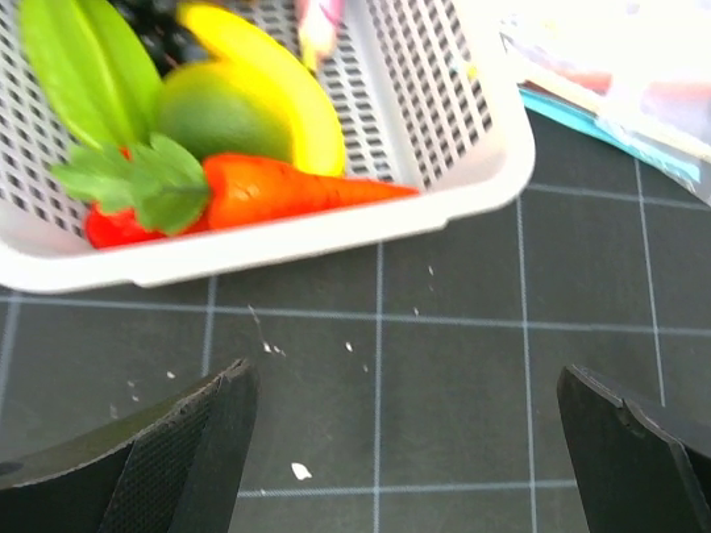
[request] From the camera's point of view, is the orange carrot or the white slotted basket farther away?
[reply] The white slotted basket lies farther out.
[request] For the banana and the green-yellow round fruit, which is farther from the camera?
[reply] That would be the banana.
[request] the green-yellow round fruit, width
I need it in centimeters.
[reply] Approximately 6.2 centimeters.
